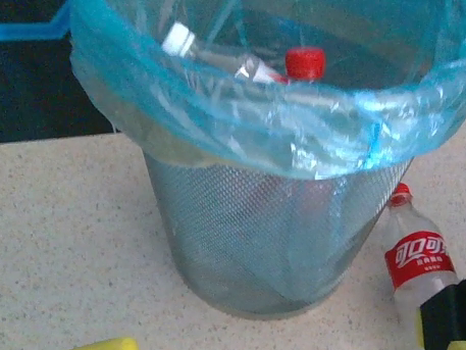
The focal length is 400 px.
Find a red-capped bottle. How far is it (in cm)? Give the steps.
Location: (305, 62)
Edges: (286, 64), (324, 64)
Size in the image = 324 - 286 = 38 px
Real size ≈ 2.9 cm
Distance = focal length × real size / size in the image = 400 × 2.9 / 38 = 30.5 cm
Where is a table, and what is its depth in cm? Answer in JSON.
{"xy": [50, 246], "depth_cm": 43.5}
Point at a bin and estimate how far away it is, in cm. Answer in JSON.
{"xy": [265, 227], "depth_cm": 27.4}
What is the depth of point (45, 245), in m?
0.435
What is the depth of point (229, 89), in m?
0.178
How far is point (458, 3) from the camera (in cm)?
26.5
